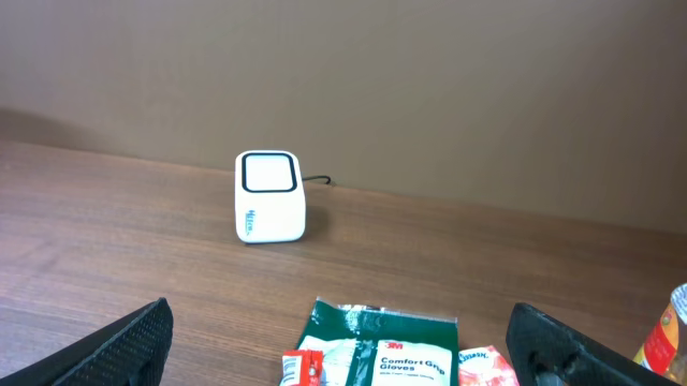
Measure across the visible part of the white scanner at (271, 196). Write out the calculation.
Physical span ≈ 8.7 cm
Opposite edges: (235, 196), (304, 196)
Span in the image = 304 - 235 = 69 px
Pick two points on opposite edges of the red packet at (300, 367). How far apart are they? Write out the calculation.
Physical span ≈ 3.0 cm
Opposite edges: (282, 367), (321, 367)
Span in the image = 321 - 282 = 39 px
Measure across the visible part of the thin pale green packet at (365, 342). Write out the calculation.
Physical span ≈ 14.0 cm
Opposite edges: (298, 342), (457, 342)
Span in the image = 457 - 298 = 159 px
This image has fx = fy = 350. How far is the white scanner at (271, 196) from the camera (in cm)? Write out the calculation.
Depth = focal length · physical span / span in the image = 350 · 8.7 / 69 = 44.1 cm
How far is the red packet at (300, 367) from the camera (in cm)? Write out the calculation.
Depth = focal length · physical span / span in the image = 350 · 3.0 / 39 = 26.9 cm
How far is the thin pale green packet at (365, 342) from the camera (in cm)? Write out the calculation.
Depth = focal length · physical span / span in the image = 350 · 14.0 / 159 = 30.8 cm
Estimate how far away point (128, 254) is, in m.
0.409
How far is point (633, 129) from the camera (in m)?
0.538
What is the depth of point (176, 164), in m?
0.678
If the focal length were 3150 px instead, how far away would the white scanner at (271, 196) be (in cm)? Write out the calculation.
Depth = focal length · physical span / span in the image = 3150 · 8.7 / 69 = 397.2 cm
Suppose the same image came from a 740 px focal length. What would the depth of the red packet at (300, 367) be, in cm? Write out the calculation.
Depth = focal length · physical span / span in the image = 740 · 3.0 / 39 = 56.9 cm
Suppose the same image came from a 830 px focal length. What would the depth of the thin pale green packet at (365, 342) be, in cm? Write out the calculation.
Depth = focal length · physical span / span in the image = 830 · 14.0 / 159 = 73.1 cm
